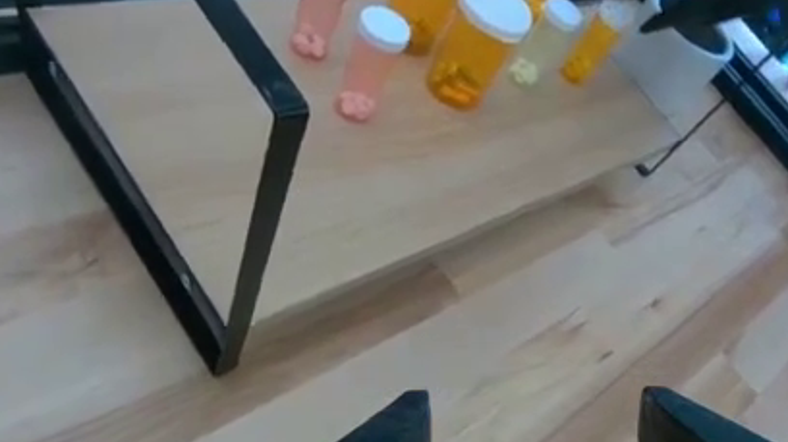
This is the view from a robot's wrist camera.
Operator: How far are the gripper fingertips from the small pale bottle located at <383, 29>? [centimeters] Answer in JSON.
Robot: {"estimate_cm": 27.3}
